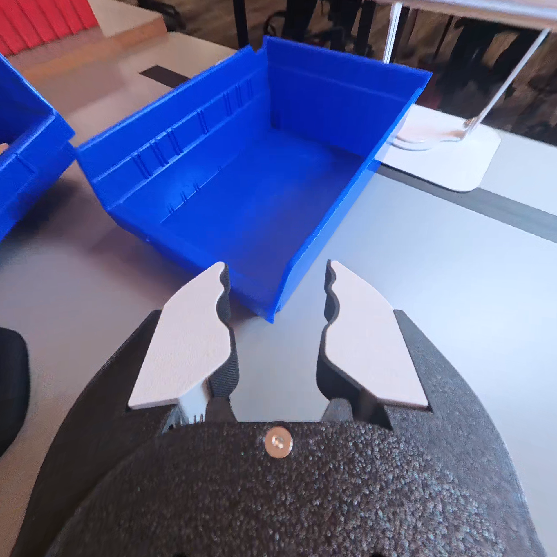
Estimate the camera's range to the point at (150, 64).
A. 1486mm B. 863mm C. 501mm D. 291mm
C
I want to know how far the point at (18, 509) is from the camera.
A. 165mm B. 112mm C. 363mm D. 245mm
A
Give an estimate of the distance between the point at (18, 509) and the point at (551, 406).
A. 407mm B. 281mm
A
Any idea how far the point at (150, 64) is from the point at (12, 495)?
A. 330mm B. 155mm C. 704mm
C
